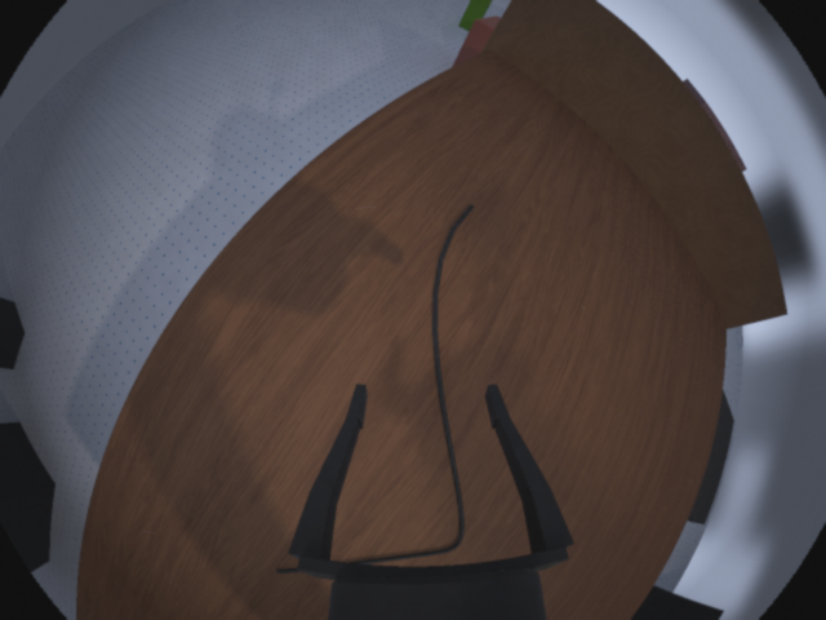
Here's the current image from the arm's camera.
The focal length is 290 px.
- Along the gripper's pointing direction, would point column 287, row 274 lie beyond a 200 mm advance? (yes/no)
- no
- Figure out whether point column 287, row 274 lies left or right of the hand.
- left
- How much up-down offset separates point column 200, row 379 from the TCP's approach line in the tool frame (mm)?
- down: 31 mm
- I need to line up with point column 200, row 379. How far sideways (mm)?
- left: 181 mm
